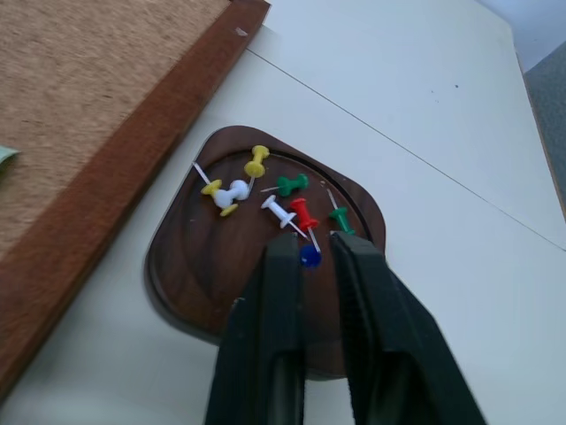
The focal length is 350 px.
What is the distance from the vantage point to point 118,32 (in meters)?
0.142

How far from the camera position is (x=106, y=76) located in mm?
129

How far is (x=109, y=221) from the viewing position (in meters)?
0.103

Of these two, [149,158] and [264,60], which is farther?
[264,60]

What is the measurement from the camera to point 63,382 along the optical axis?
0.091m

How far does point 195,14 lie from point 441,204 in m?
0.181

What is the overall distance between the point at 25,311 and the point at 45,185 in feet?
0.125

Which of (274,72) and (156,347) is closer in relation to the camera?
(156,347)

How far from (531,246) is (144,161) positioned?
267 millimetres

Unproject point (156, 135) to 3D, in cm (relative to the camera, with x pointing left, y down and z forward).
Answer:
(4.4, -2.8, 12.4)

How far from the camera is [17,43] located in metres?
0.119

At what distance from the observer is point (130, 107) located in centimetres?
12.8

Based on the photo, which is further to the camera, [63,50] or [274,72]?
[274,72]

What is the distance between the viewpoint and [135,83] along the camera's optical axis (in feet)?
0.439

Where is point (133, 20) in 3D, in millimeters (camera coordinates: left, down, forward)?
(63, -84, 149)

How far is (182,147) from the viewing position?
144mm

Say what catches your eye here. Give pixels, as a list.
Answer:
- dark brown tray [195,266]

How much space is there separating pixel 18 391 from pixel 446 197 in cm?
23.4
